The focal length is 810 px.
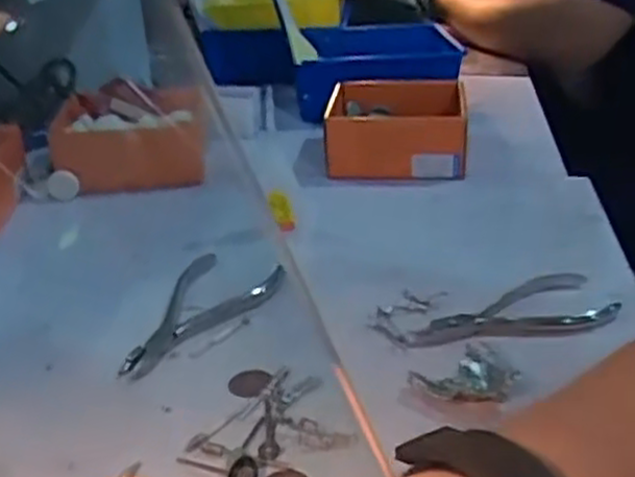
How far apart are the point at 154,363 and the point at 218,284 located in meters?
0.09

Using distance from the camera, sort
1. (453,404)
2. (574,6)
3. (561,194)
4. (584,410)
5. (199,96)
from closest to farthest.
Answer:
(584,410)
(453,404)
(561,194)
(199,96)
(574,6)

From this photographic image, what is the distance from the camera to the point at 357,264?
0.54 m

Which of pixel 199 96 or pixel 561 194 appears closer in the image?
pixel 561 194

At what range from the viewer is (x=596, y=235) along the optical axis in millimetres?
554

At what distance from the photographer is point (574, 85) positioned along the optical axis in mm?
1146

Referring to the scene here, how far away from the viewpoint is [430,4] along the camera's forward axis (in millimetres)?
1123

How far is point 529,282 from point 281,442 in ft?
0.68

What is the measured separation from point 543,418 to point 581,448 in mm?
20

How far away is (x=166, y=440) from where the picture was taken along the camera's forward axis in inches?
14.78

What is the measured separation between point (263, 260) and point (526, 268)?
172 millimetres

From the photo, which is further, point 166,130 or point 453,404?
point 166,130

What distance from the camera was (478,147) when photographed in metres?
0.73

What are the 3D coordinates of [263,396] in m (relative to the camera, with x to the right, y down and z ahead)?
(-0.027, 0.078, 0.404)

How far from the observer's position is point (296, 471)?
0.35 metres

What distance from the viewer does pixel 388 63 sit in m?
0.80

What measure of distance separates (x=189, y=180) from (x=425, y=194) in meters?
0.20

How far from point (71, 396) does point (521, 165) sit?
424mm

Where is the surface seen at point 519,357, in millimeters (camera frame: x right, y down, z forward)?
(114, 67, 450)

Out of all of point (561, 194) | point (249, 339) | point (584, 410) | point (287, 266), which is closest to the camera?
point (584, 410)

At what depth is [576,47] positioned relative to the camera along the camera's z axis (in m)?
1.03

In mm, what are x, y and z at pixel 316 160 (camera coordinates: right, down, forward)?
(-1, -71, 739)
